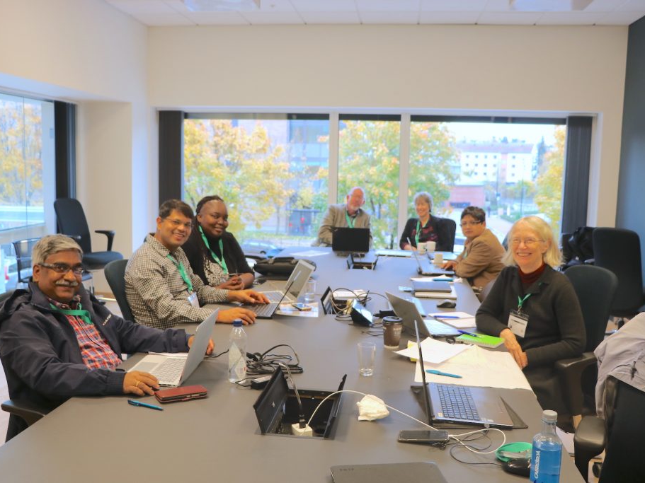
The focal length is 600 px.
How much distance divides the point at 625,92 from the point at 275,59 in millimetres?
3995

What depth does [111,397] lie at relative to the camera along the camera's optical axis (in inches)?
82.1

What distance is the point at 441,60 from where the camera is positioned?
6.92 m

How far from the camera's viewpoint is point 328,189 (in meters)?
7.54

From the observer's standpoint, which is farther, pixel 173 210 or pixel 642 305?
pixel 642 305

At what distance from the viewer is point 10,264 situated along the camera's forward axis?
235 inches

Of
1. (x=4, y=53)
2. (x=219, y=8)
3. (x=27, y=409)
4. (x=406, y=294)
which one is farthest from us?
(x=219, y=8)

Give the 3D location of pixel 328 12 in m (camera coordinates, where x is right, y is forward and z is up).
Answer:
(0.07, 6.48, 2.47)

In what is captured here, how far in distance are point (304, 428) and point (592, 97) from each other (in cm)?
623

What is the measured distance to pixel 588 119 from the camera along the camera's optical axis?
710cm

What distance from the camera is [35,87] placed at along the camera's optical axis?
5672mm

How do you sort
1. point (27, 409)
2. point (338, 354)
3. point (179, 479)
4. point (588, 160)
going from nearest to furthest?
point (179, 479) → point (27, 409) → point (338, 354) → point (588, 160)

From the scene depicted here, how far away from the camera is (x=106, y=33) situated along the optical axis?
6.41 metres

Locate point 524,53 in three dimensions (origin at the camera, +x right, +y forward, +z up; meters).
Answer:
(2.28, 6.82, 2.13)

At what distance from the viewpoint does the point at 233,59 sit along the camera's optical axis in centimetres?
719

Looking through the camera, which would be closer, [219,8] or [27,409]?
[27,409]

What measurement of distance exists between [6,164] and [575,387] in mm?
5453

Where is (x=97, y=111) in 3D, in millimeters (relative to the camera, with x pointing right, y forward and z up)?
(-2634, 7040, 1524)

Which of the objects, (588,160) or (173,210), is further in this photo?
(588,160)

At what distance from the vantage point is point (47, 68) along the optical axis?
5435 millimetres

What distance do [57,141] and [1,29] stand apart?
2125mm

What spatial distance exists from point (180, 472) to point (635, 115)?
6477 mm

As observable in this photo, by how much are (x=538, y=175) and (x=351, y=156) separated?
7.50ft
